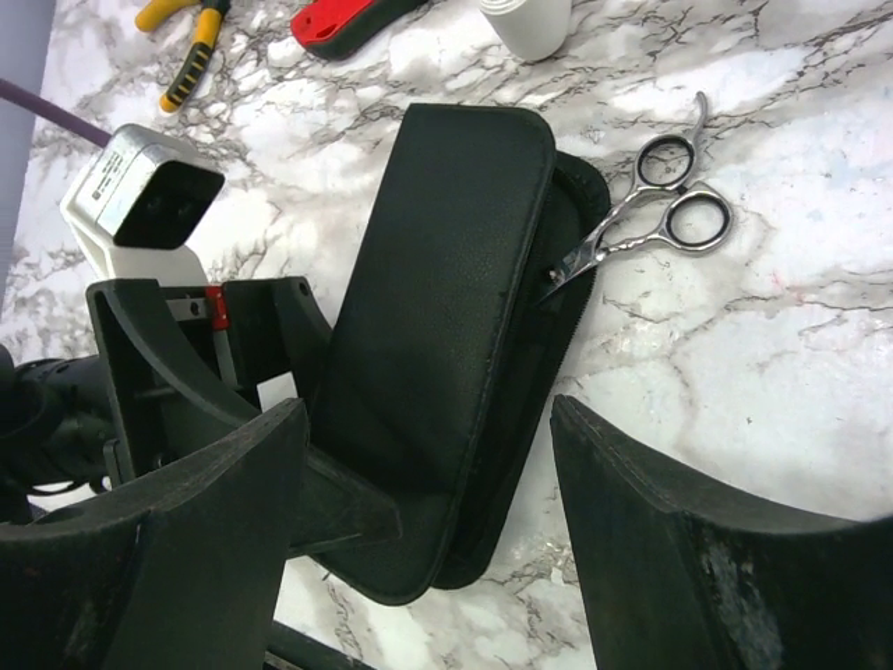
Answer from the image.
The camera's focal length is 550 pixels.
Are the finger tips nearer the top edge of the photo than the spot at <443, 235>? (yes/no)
No.

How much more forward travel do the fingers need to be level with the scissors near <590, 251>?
Approx. 0.105 m.

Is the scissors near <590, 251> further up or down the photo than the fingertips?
Up.

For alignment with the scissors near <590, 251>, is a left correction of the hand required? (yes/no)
No.

